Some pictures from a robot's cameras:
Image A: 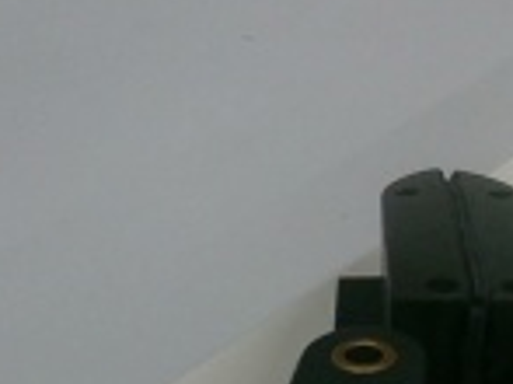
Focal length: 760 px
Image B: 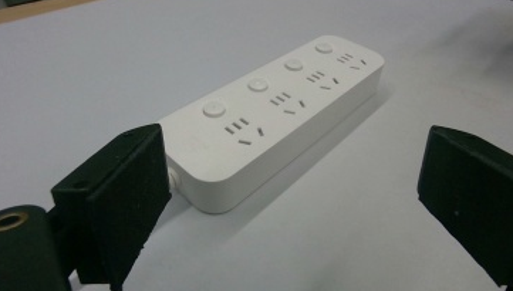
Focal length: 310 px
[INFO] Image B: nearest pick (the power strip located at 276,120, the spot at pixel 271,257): The spot at pixel 271,257.
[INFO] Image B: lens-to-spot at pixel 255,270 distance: 16.1 cm.
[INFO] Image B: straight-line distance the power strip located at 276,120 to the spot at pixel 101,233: 14.9 cm.
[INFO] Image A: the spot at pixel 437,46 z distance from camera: 18.5 cm.
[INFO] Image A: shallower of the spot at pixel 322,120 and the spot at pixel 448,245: The spot at pixel 448,245.
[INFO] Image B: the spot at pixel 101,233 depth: 6.8 cm.
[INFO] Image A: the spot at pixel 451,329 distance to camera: 7.9 cm.
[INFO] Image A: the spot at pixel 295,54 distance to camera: 18.7 cm.
